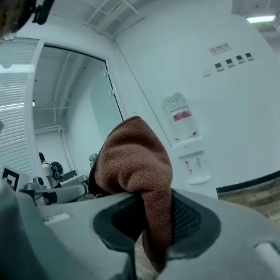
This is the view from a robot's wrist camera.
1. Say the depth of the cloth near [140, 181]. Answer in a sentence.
Its depth is about 75 millimeters.
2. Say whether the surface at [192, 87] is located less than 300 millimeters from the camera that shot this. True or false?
False
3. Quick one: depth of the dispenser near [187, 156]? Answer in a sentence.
That's 758 millimeters.
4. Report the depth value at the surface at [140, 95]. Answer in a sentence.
It's 1212 millimeters away.
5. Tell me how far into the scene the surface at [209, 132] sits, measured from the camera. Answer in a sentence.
It's 805 millimeters away.
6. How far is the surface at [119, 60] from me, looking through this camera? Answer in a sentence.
That's 1302 millimeters.
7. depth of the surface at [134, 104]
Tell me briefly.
About 1290 millimeters.
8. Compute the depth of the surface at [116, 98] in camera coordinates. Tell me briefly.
Roughly 1135 millimeters from the viewpoint.
